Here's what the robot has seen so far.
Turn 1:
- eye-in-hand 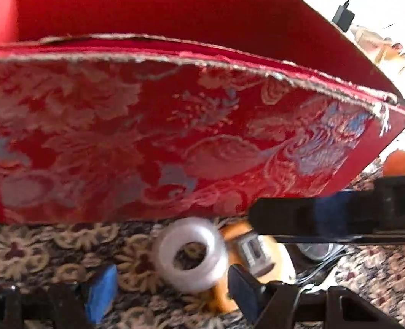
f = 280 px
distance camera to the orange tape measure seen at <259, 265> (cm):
16.5
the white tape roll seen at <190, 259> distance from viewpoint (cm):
16.6
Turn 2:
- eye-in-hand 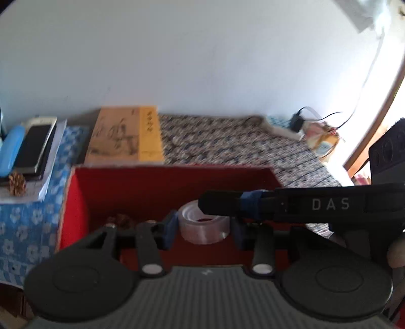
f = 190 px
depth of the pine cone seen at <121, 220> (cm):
24.4
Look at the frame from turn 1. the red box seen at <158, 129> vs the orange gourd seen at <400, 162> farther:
orange gourd
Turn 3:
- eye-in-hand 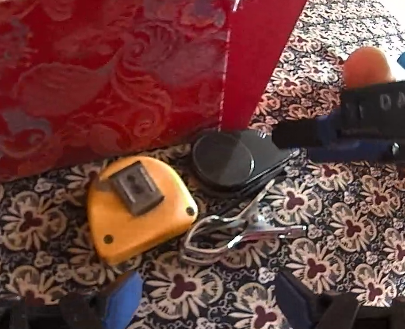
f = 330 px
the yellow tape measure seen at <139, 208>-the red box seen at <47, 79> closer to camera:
red box
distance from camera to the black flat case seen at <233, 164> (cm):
20.5
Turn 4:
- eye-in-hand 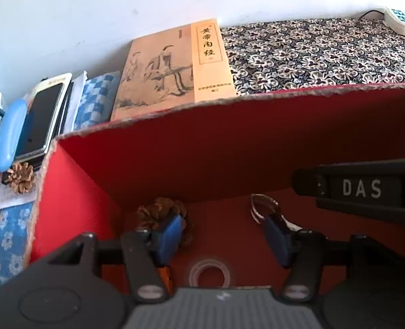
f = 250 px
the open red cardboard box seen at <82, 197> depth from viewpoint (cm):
18.3
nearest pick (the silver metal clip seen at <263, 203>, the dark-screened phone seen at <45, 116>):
silver metal clip
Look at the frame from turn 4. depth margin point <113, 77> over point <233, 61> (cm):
6.8
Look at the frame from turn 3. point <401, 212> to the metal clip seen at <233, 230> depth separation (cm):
4.4
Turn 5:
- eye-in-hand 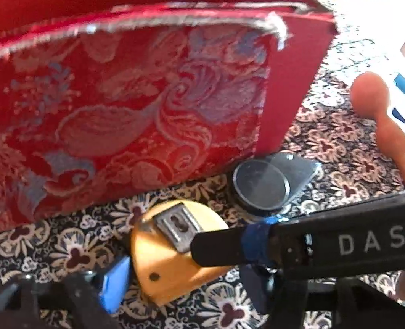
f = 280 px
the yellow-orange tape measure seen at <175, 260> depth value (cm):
14.1
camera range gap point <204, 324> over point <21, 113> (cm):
4.6
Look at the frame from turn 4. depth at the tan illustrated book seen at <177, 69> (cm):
36.3
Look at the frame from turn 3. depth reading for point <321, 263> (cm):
19.3
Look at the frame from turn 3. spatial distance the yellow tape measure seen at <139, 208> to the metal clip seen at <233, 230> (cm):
5.7
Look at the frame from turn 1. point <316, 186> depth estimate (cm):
20.0
